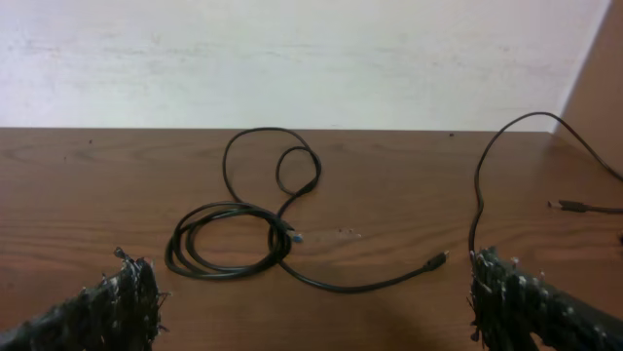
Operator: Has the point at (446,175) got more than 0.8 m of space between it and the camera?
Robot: nope
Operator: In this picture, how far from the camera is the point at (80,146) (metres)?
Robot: ~0.520 m
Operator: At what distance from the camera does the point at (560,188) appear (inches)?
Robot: ~18.1 in
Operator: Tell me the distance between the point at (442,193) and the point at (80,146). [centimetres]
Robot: ~57.6 cm
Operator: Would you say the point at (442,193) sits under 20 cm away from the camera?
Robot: nope
